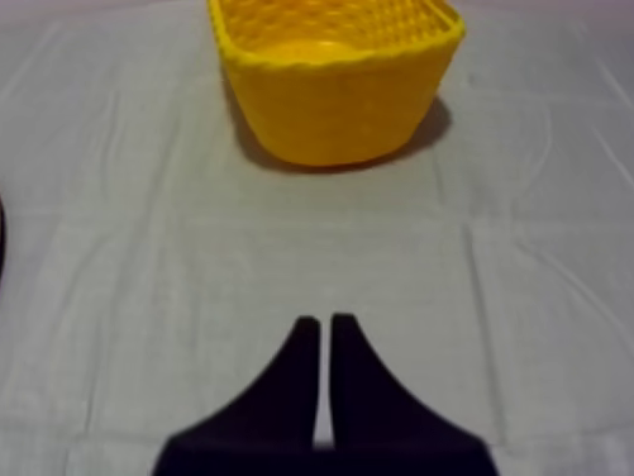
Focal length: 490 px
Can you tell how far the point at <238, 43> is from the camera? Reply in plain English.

From the viewpoint of this photo, the point at <238, 43> is 43.9cm away.

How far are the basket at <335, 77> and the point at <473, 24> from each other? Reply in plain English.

Measured in 3D, the distance from the basket at <335, 77> to the point at <473, 24> is 32.9cm.

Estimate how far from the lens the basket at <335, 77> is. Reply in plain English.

The basket at <335, 77> is at a depth of 29.1cm.

